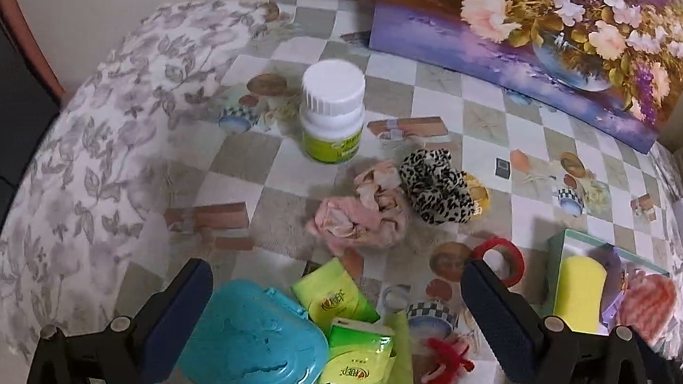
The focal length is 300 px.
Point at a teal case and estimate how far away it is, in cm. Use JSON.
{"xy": [250, 352], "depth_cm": 14.4}
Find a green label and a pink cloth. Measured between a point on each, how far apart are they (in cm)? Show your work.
Green label: at (333, 149), depth ~ 26.3 cm
Pink cloth: at (360, 217), depth ~ 25.5 cm
Gap across the image ~ 6.5 cm
Depth gap = 26.3 - 25.5 = 0.8 cm
Distance = sqrt(gap across the image**2 + depth gap**2) = sqrt(6.5**2 + 0.8**2) = 6.5 cm
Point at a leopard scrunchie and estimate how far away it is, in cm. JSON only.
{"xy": [437, 186], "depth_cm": 25.4}
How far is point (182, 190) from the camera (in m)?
0.286
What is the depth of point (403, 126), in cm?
33.1
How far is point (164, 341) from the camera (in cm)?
6.6
